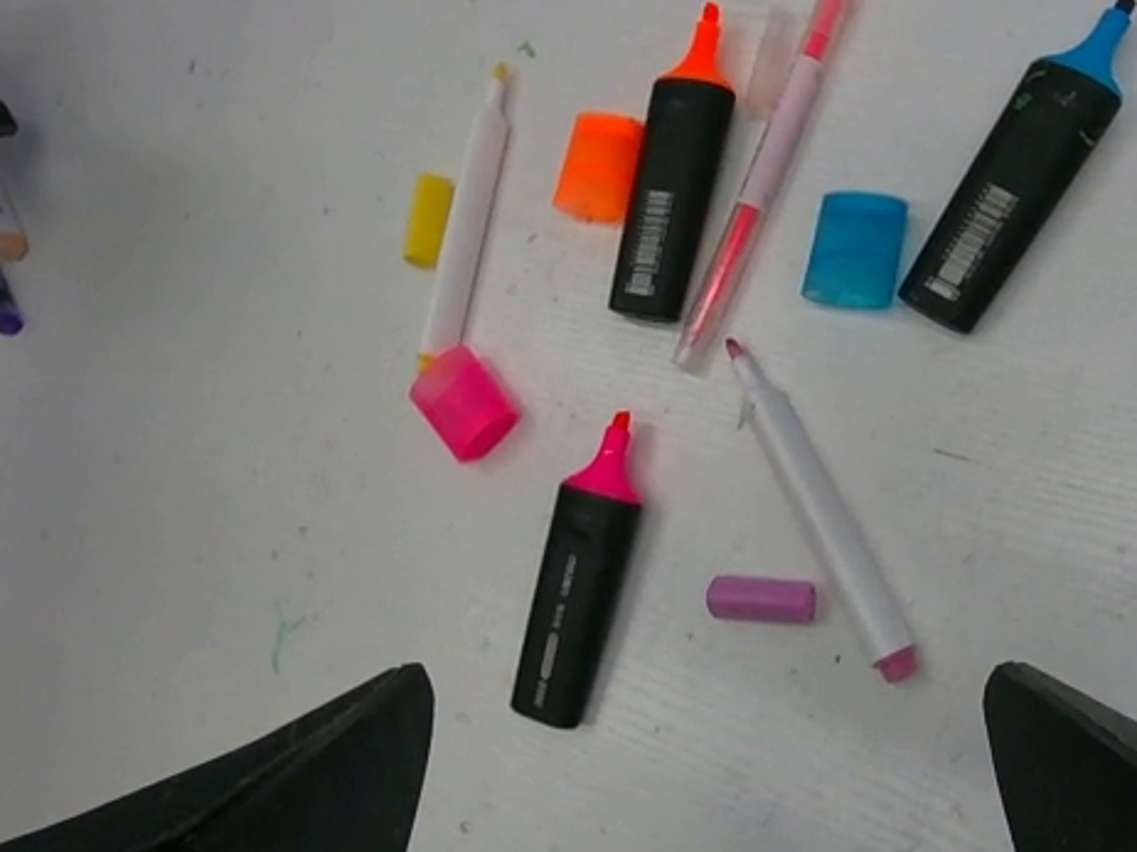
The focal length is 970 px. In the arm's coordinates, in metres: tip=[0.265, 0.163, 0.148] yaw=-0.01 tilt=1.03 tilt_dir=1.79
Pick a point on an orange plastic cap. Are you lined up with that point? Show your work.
Orange plastic cap: at (594, 166)
Going straight down, the gripper lands at: (877, 636)
Error right in the picture ≈ -0.086 m
Error up in the picture ≈ 0.148 m
Picture right, in the arm's axes = (cos(yaw), sin(yaw)) = (cos(-0.01), sin(-0.01)) = (1.000, -0.010)
Picture up, in the arm's axes = (-sin(yaw), cos(yaw)) = (0.010, 1.000)
Move = error right · picture right + error up · picture up = -0.086 · (1.000, -0.010) + 0.148 · (0.010, 1.000) = (-0.085, 0.149) m
Target = tip + move = (0.265, 0.163) + (-0.085, 0.149) = (0.180, 0.312) m
Distance to move = √((-0.085)² + 0.149²) = 0.172 m
Lined up (within 0.02 m)? 0.172 ≥ 0.02, so no
